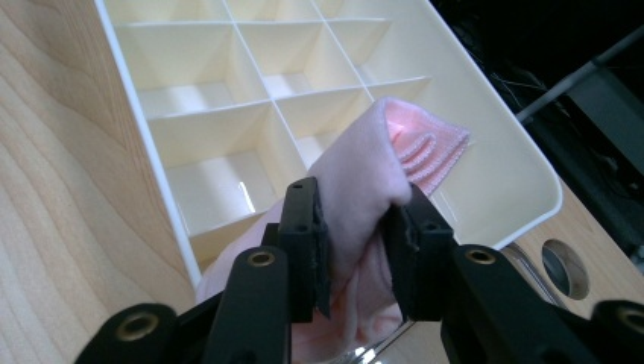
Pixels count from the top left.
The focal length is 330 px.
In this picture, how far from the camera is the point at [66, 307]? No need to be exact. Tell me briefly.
Looks like 14 centimeters.
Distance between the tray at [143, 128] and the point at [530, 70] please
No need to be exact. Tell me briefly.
Looks like 181 centimeters.
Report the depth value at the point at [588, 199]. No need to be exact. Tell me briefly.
136 centimeters from the camera.
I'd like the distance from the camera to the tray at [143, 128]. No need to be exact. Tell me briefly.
I'd say 11 centimeters.
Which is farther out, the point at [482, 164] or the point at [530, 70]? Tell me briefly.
That would be the point at [530, 70].
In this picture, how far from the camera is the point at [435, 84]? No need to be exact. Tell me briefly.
23 centimeters.
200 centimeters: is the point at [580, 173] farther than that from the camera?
nope
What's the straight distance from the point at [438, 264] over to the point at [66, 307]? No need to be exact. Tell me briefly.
Approximately 16 centimeters.
